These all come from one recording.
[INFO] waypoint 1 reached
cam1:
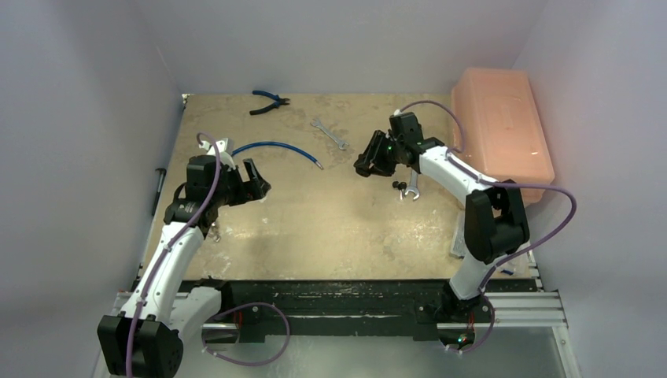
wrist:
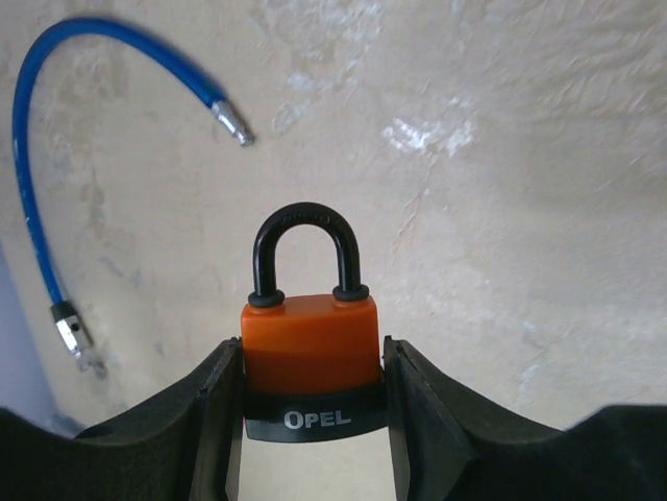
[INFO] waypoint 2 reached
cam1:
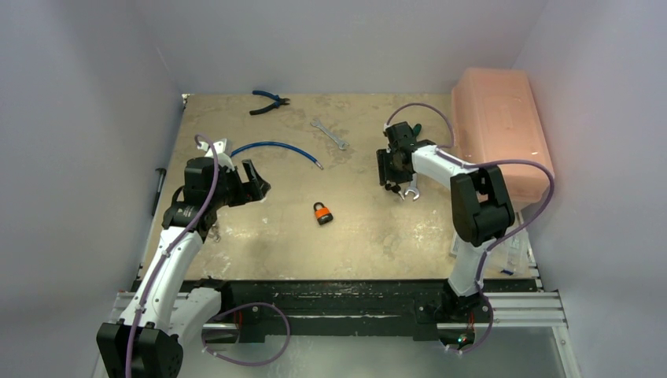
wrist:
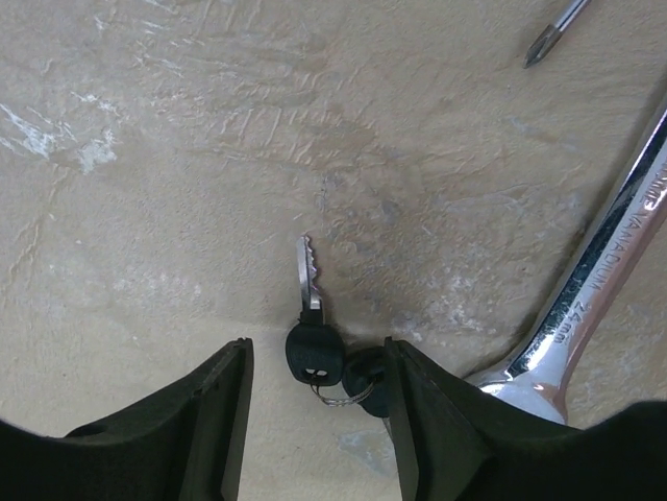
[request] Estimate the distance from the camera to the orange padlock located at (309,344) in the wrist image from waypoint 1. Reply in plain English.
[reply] The camera is separated from the orange padlock located at (309,344) in the wrist image from waypoint 1 by 13.3 centimeters.
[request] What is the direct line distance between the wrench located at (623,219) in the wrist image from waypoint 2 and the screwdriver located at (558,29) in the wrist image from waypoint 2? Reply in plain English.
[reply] The 3D distance between the wrench located at (623,219) in the wrist image from waypoint 2 and the screwdriver located at (558,29) in the wrist image from waypoint 2 comes to 6.1 centimeters.
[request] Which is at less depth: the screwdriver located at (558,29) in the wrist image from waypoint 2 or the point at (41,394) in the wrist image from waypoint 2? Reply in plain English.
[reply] Weighing the screwdriver located at (558,29) in the wrist image from waypoint 2 against the point at (41,394) in the wrist image from waypoint 2 for camera distance, the nearer is the screwdriver located at (558,29) in the wrist image from waypoint 2.
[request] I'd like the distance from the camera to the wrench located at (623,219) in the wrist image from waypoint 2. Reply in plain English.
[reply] The photo places the wrench located at (623,219) in the wrist image from waypoint 2 at a depth of 14.2 centimeters.
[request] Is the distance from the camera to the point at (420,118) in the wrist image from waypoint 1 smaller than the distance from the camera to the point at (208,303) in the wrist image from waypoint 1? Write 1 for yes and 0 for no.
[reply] 1
